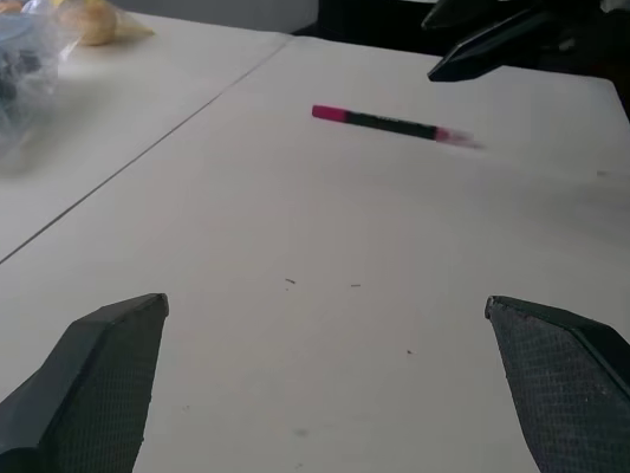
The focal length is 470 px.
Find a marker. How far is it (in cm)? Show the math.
Location: (387, 122)
Edges: (312, 109), (475, 141)
Size in the image = √((475 - 312)² + (141 - 109)²) = 166 px
Actual size ≈ 14.3 cm
Depth = focal length · actual size / size in the image = 470 · 14.3 / 166 = 40.5 cm
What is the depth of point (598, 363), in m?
0.068
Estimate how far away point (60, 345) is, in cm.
7.2
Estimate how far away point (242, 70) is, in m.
0.491
